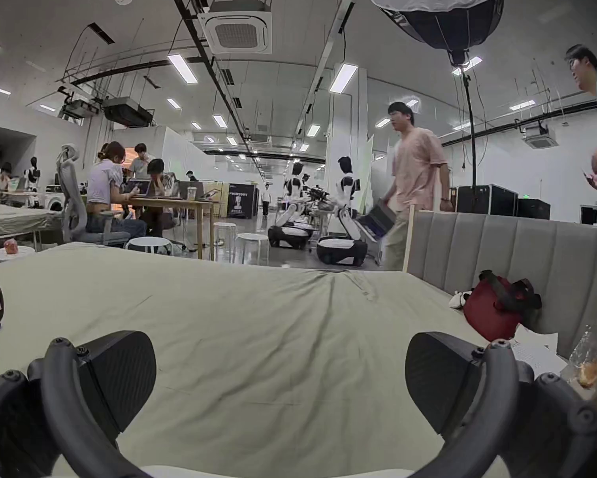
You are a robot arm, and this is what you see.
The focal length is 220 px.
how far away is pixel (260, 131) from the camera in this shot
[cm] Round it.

It's 716 centimetres away.

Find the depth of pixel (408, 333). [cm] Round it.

54 centimetres, roughly.

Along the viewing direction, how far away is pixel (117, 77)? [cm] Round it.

I'd say 408 centimetres.

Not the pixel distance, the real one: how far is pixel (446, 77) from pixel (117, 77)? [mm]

Roughly 9677 millimetres in a straight line.

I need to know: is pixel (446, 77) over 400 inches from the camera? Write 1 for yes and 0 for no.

0

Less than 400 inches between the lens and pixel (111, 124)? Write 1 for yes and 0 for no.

1

